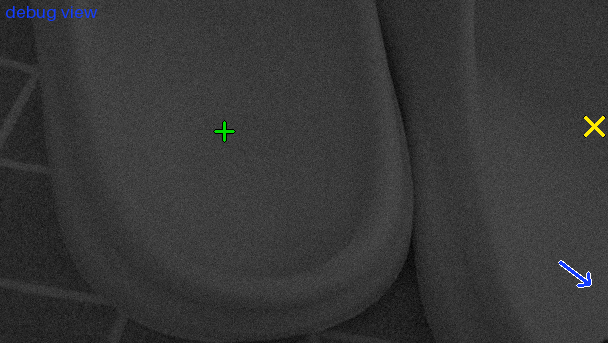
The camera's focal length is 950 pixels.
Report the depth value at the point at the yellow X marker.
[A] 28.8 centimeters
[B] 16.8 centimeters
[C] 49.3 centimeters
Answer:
[A] 28.8 centimeters
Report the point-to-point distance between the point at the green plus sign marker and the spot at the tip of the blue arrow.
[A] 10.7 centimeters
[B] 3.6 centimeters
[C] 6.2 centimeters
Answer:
[A] 10.7 centimeters
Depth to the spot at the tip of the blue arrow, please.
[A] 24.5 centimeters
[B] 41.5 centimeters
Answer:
[A] 24.5 centimeters
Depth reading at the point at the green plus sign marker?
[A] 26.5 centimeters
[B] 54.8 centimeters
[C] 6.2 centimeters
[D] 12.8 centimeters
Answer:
[A] 26.5 centimeters
